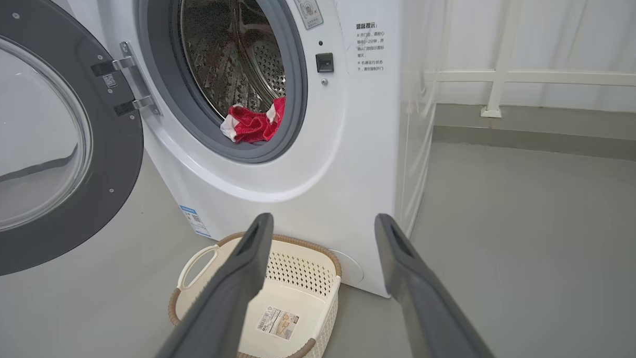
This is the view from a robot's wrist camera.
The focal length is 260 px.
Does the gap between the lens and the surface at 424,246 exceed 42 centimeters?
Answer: yes
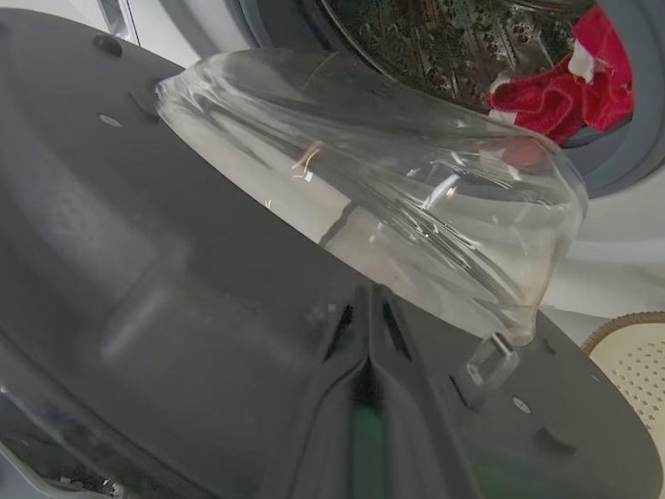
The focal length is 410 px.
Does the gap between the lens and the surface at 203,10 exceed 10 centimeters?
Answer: yes
